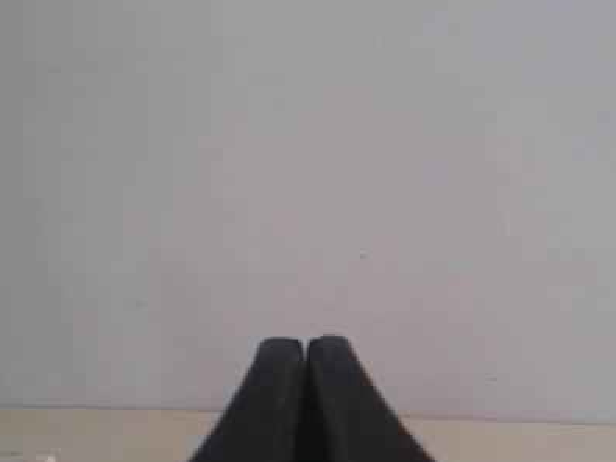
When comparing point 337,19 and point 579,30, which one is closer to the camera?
point 579,30

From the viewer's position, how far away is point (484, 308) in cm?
64.1

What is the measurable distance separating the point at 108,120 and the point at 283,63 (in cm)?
17.2

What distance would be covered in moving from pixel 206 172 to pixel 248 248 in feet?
0.256

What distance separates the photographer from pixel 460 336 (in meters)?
0.659

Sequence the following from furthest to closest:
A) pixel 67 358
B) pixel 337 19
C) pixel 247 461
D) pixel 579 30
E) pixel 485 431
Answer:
1. pixel 67 358
2. pixel 485 431
3. pixel 337 19
4. pixel 579 30
5. pixel 247 461

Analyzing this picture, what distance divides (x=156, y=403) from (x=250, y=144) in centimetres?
30.9

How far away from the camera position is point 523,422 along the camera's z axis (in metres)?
0.676

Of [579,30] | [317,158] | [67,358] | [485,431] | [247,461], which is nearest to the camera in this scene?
[247,461]

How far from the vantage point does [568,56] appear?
53.7cm

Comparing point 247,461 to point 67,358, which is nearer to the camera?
point 247,461

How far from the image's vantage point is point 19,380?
83.3cm

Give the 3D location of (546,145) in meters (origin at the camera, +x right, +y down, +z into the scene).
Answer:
(0.176, -0.063, 0.569)

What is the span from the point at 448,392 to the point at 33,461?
1.306 feet

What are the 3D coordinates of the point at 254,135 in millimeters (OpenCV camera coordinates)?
(-44, -79, 630)

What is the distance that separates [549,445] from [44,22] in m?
0.545

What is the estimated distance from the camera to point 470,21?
54.4 centimetres

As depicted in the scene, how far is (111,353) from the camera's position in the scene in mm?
779

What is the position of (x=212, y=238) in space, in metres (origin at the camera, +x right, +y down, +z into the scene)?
(-0.085, 0.006, 0.685)

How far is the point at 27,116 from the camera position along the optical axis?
0.685 meters

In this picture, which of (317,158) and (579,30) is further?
(317,158)

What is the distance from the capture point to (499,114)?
1.863ft

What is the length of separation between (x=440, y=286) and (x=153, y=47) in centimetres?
30.8
